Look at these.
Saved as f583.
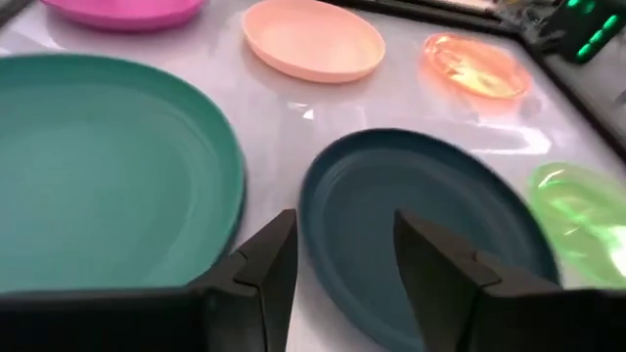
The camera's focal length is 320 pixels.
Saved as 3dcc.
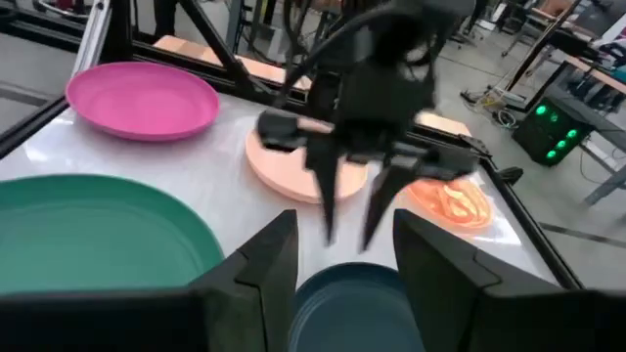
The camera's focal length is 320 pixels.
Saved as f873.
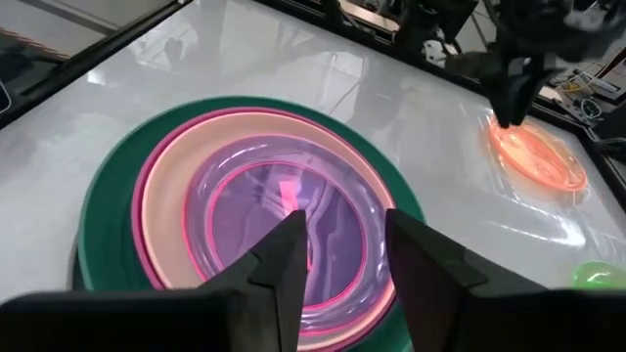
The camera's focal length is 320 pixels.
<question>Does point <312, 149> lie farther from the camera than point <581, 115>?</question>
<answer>No.</answer>
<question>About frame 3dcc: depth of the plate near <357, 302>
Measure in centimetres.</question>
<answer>Its depth is about 31.6 centimetres.</answer>
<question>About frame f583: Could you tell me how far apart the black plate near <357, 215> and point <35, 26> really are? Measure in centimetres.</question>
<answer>My estimate is 40.0 centimetres.</answer>
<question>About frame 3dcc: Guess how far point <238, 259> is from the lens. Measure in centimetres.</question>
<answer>About 7.1 centimetres from the camera.</answer>
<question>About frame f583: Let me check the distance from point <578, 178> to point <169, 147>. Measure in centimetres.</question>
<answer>About 41.7 centimetres apart.</answer>
